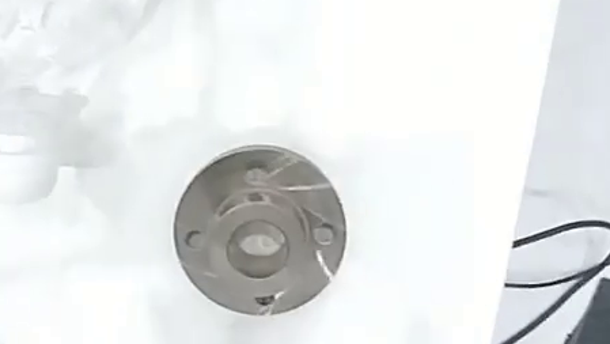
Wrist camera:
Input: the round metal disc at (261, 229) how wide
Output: 5.6 centimetres
